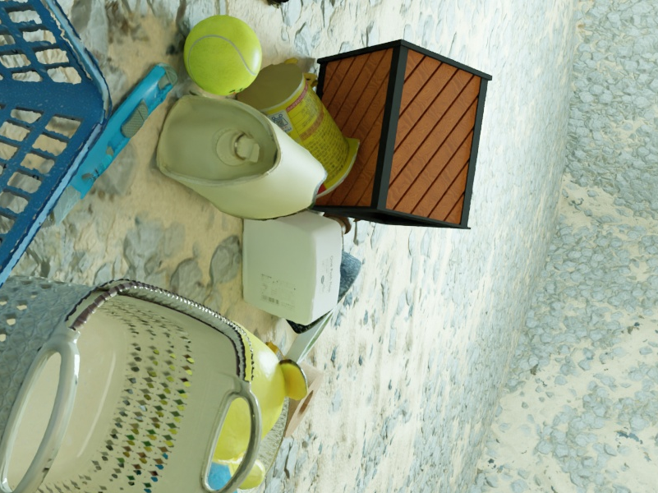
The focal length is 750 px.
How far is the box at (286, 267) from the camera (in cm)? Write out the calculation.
Endpoints: (302, 211), (303, 325)
True size ≈ 12.2 cm
Apparent size = √((303 − 302)² + (325 − 211)²) = 114 px
Depth = focal length × true size ÷ apparent size = 750 × 12.2 ÷ 114 = 80.3 cm
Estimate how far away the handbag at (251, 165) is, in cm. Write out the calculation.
Endpoints: (168, 112), (312, 204)
True size ≈ 14.9 cm
Apparent size = √((312 − 168)² + (204 − 112)²) = 171 px
Depth = focal length × true size ÷ apparent size = 750 × 14.9 ÷ 171 = 65.4 cm
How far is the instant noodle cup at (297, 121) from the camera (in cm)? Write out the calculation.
Endpoints: (260, 70), (347, 175)
True size ≈ 13.5 cm
Apparent size = √((347 − 260)² + (175 − 70)²) = 136 px
Depth = focal length × true size ÷ apparent size = 750 × 13.5 ÷ 136 = 74.4 cm
